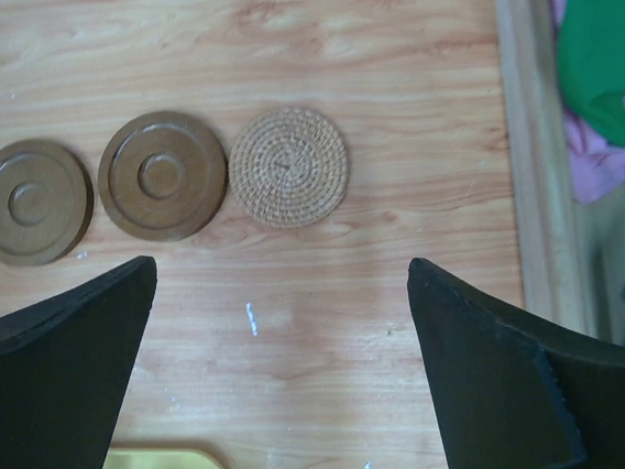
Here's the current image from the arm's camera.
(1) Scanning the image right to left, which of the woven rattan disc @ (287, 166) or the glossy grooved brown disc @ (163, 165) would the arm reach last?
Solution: the glossy grooved brown disc
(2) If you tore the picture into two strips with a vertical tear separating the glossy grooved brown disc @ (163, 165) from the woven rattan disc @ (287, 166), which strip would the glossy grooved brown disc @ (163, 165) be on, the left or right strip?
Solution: left
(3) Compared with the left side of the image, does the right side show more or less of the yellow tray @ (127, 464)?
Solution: less
